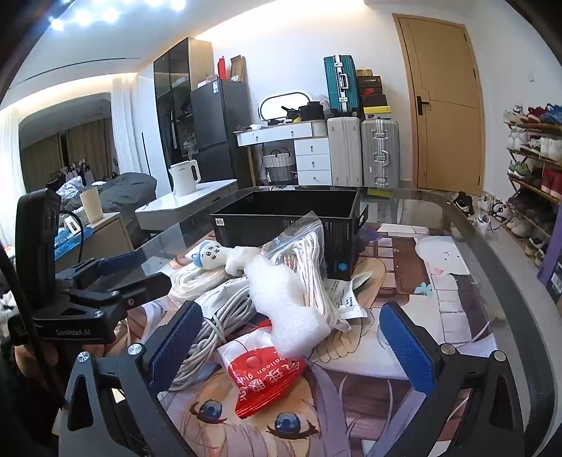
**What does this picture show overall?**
A wrist or gripper camera view of a glass-topped table with an illustrated mat and assorted items on it, in a bright room with furniture and luggage behind.

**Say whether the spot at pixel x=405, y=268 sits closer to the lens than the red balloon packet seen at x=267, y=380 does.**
no

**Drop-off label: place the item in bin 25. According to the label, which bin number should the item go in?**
The item should go in bin 25.

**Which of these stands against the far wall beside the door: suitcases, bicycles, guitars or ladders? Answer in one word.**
Suitcases

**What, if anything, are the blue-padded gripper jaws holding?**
The gripper jaws are open and don't appear to be holding anything.

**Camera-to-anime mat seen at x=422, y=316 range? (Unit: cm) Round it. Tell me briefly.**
17 centimetres.

